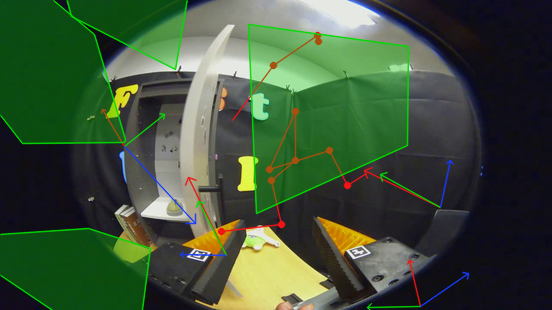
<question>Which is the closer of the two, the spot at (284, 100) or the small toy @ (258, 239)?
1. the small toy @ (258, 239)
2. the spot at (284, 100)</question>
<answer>1</answer>
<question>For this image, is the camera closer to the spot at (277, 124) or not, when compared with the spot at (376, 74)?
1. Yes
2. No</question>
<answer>2</answer>
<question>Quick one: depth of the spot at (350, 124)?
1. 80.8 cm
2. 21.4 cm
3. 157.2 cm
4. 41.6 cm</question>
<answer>1</answer>
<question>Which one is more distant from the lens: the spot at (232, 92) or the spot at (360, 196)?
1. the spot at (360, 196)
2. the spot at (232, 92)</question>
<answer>2</answer>
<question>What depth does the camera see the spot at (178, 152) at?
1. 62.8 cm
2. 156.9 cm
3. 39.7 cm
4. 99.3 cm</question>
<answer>1</answer>
